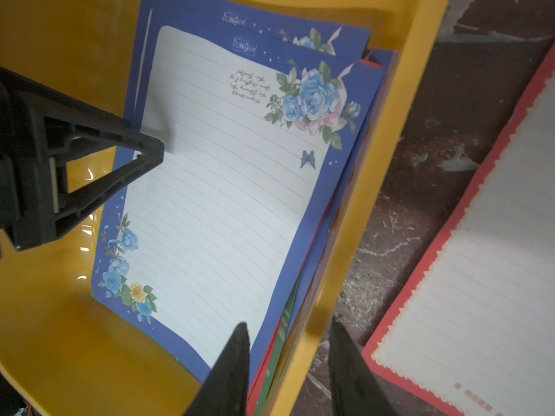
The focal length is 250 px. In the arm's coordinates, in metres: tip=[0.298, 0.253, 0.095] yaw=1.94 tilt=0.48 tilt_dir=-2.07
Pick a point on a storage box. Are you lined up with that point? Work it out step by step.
Storage box: at (80, 362)
Spot straight below the gripper: (294, 325)
Gap right in the image ≈ -0.204 m
Gap up in the image ≈ -0.100 m
Image right, in the arm's axes = (cos(yaw), sin(yaw)) = (cos(1.94), sin(1.94)) = (-0.361, 0.933)
Image up, in the arm's axes = (-sin(yaw), cos(yaw)) = (-0.933, -0.361)
Move = gap right * image right + gap up * image up = -0.204 * (-0.361, 0.933) + (-0.100) * (-0.933, -0.361) = (0.167, -0.154) m
Goal = tip + move = (0.298, 0.253) + (0.167, -0.154) = (0.465, 0.099) m
Distance to move = sqrt(0.167^2 + (-0.154)^2) = 0.227 m
Lined up (within 0.02 m)? 0.227 >= 0.02, so no
